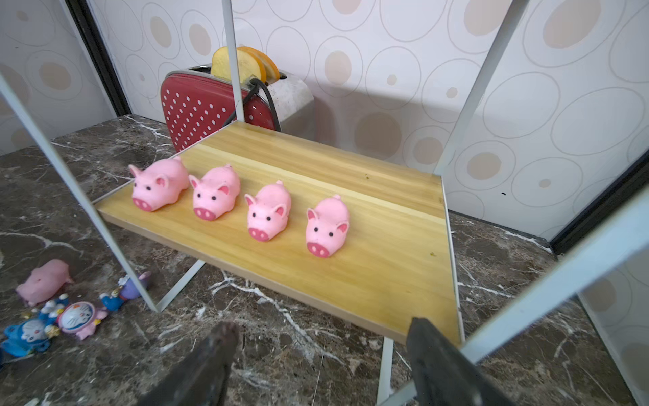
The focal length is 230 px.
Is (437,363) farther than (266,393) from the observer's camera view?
No

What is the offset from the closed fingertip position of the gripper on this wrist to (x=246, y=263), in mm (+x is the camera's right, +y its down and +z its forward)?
(-56, -9, 67)

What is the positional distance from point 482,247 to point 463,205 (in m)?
0.12

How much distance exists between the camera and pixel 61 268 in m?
0.28

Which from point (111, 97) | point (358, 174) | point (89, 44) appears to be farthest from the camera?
point (111, 97)

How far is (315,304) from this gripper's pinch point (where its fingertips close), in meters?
0.06

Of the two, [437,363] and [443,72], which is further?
[443,72]

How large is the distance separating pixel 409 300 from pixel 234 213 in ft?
0.50

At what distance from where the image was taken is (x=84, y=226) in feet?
1.21

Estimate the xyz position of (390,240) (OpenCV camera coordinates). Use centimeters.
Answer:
(5.8, 3.1, 19.4)

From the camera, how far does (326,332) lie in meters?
0.29

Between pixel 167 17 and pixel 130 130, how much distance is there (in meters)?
0.28

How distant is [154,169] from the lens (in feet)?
0.61

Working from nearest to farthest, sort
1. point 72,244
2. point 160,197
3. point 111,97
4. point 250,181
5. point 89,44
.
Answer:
point 160,197
point 250,181
point 72,244
point 89,44
point 111,97

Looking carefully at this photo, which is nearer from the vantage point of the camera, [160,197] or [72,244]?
[160,197]

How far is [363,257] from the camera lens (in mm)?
177

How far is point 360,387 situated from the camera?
25.1 centimetres

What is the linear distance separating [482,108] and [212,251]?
0.49 metres

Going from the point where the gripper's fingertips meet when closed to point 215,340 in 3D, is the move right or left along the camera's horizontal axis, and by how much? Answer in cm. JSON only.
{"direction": "left", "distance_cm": 3.9}

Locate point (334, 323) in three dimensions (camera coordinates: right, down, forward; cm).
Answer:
(1.5, 15.0, 29.8)

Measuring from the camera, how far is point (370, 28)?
1.341 feet

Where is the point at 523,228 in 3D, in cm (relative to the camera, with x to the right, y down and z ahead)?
(44.4, 5.7, 50.1)

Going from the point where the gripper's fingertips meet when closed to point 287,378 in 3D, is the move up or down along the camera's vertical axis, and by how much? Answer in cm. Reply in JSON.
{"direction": "down", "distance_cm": 13.2}

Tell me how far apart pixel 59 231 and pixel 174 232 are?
0.35 m

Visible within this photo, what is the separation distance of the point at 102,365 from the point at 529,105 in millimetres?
687

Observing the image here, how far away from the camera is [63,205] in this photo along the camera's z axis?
1.295 ft

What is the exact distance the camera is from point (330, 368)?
0.854ft
